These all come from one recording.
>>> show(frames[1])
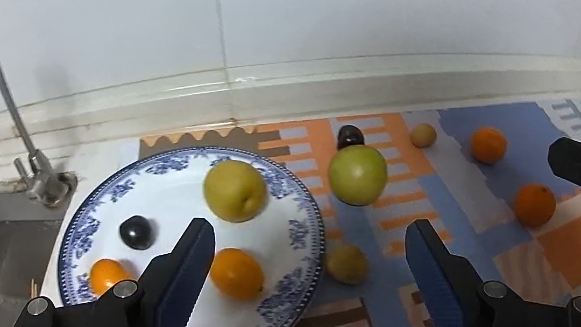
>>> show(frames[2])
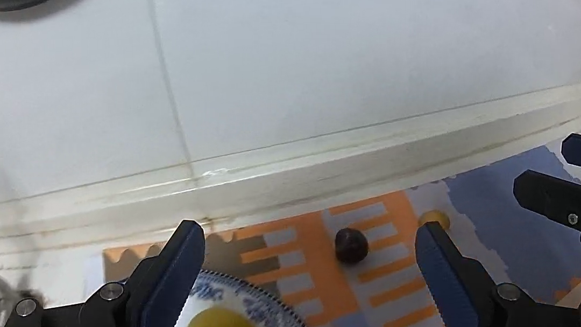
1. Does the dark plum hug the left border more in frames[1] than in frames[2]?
yes
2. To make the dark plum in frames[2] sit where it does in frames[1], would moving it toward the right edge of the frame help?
no
